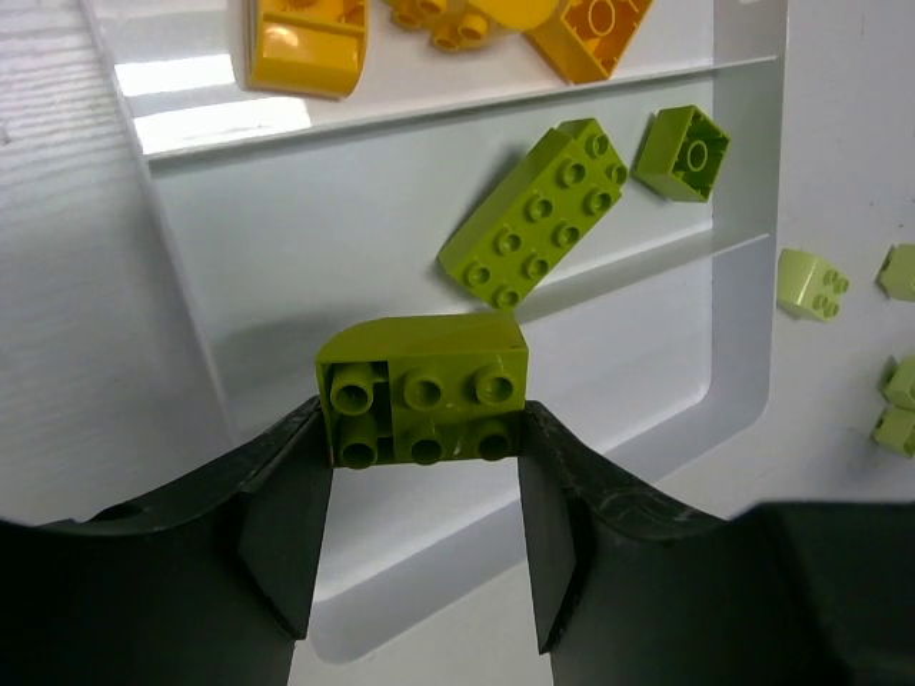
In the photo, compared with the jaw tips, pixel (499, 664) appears lower.
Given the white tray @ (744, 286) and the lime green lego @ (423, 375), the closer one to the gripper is the lime green lego.
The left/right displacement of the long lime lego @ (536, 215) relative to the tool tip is 3.7 centimeters right.
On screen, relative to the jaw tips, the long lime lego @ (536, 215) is higher.
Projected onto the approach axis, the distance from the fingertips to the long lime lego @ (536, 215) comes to 8.4 centimeters.
